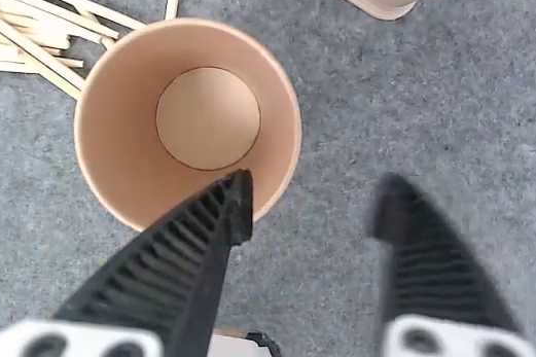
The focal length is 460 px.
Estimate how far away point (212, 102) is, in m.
0.257
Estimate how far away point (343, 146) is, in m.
0.274
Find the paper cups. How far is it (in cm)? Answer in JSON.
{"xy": [199, 121], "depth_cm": 25.6}
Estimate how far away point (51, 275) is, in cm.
26.3
